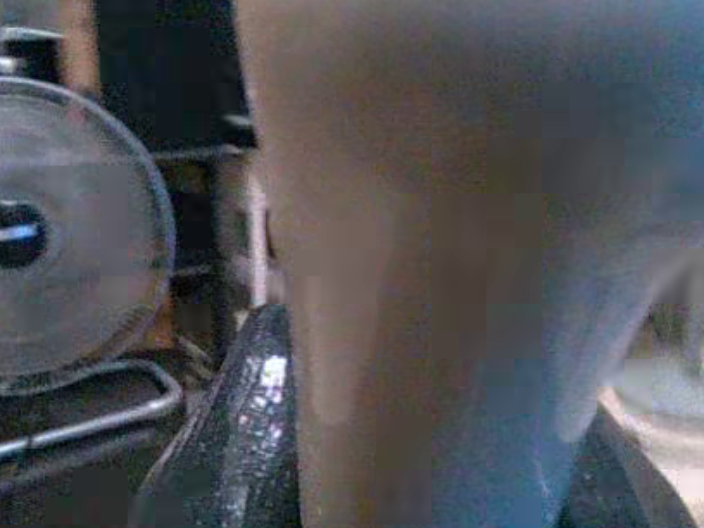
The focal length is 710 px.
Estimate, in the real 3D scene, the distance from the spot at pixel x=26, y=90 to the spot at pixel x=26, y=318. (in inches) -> 11.9
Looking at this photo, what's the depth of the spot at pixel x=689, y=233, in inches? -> 2.0
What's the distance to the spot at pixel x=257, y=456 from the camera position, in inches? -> 2.4
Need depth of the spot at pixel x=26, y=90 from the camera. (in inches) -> 36.2
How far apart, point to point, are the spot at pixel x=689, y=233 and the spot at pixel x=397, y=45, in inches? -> 1.0
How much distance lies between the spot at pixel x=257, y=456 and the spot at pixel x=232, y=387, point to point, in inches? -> 0.4
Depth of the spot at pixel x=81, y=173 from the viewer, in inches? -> 36.9
